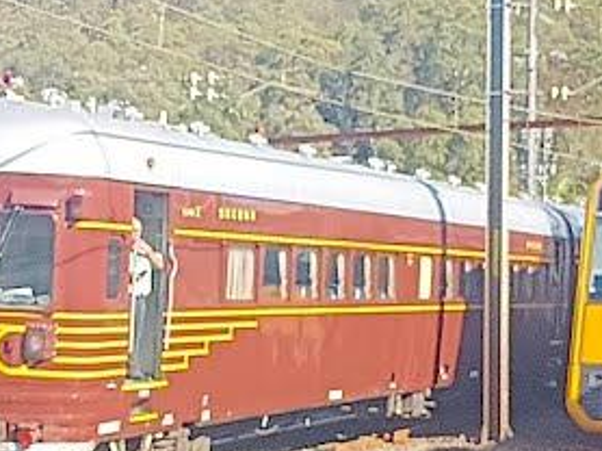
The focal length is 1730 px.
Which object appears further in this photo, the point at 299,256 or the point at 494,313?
the point at 494,313

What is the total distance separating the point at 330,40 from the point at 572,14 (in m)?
12.3

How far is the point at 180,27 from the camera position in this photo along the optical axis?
50283mm

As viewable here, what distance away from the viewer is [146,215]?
12041 mm

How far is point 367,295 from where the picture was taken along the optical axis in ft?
50.7

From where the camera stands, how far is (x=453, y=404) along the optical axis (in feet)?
64.6

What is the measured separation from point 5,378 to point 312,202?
4033 millimetres

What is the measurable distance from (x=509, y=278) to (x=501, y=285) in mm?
2228

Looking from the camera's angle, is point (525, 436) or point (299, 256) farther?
point (525, 436)

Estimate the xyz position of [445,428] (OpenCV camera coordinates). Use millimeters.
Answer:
(1576, 2215, 18899)

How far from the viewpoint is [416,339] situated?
55.4 ft

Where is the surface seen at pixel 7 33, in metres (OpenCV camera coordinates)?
(-7.42, -4.84, 44.18)

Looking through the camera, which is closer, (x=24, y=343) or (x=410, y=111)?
(x=24, y=343)

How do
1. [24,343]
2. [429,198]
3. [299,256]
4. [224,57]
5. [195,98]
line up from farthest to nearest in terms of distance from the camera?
1. [224,57]
2. [195,98]
3. [429,198]
4. [299,256]
5. [24,343]

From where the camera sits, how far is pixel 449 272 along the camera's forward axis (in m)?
17.8

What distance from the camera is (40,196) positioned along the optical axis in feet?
36.8

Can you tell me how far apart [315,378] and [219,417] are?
1.73m

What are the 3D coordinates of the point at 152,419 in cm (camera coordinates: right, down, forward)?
(-102, 134, 1194)

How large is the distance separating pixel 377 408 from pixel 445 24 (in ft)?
100

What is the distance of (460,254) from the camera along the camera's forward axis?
18229mm

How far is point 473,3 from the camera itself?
49313mm

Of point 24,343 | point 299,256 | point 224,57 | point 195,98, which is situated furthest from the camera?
point 224,57

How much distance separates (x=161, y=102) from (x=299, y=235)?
28450 mm
